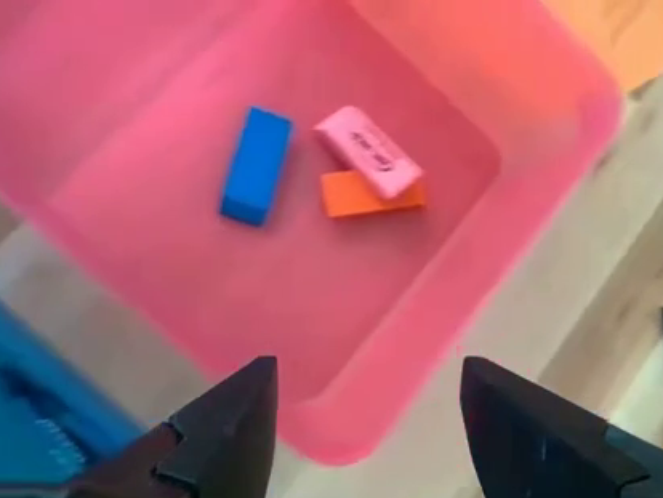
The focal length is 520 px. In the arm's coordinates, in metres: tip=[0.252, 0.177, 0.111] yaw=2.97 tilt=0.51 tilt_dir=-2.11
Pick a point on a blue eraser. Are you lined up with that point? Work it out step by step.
Blue eraser: at (255, 164)
Spot straight below the gripper: (299, 371)
Gap right in the picture ≈ -0.022 m
Gap up in the picture ≈ 0.090 m
Picture right, in the arm's axes = (cos(yaw), sin(yaw)) = (cos(2.97), sin(2.97)) = (-0.985, 0.171)
Picture up, in the arm's axes = (-sin(yaw), cos(yaw)) = (-0.171, -0.985)
Move = gap right × picture right + gap up × picture up = -0.022 × (-0.985, 0.171) + 0.090 × (-0.171, -0.985) = (0.006, -0.092) m
New position = tip + move = (0.252, 0.177) + (0.006, -0.092) = (0.258, 0.085) m
Length of the move = √(0.006² + (-0.092)²) = 0.092 m
Lined up (within 0.02 m)? 0.092 ≥ 0.02, so no
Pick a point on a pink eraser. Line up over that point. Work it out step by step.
Pink eraser: at (367, 151)
Spot straight below the gripper: (299, 371)
Gap right in the picture ≈ 0.028 m
Gap up in the picture ≈ 0.097 m
Picture right, in the arm's axes = (cos(yaw), sin(yaw)) = (cos(2.97), sin(2.97)) = (-0.985, 0.171)
Picture up, in the arm's axes = (-sin(yaw), cos(yaw)) = (-0.171, -0.985)
Move = gap right × picture right + gap up × picture up = 0.028 × (-0.985, 0.171) + 0.097 × (-0.171, -0.985) = (-0.044, -0.091) m
New position = tip + move = (0.252, 0.177) + (-0.044, -0.091) = (0.208, 0.086) m
Length of the move = √((-0.044)² + (-0.091)²) = 0.101 m
Lined up before the move (within 0.02 m)? 0.101 ≥ 0.02, so no
